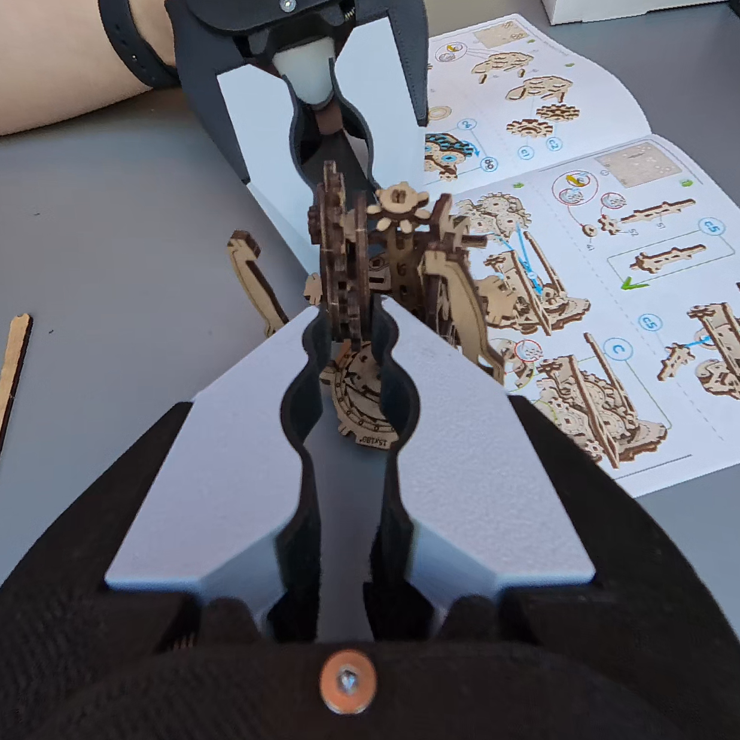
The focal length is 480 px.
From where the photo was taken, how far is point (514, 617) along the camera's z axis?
6.4 centimetres

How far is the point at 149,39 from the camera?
0.250 m

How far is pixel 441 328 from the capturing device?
0.457 ft

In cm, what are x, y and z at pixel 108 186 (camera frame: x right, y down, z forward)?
(-15.3, -10.8, 27.2)

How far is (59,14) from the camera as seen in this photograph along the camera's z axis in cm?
25.0

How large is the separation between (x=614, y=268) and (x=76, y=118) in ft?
1.144

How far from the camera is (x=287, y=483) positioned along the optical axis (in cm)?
7.8

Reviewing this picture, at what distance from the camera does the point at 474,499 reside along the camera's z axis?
0.076 metres

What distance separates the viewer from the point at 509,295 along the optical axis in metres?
0.192

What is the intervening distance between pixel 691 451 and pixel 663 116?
0.599 feet

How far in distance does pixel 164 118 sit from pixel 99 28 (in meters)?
0.058

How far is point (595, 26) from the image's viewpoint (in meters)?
0.294

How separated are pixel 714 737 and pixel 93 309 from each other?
24.8 cm

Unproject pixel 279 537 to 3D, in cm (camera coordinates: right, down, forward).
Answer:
(-1.3, 2.4, 7.0)
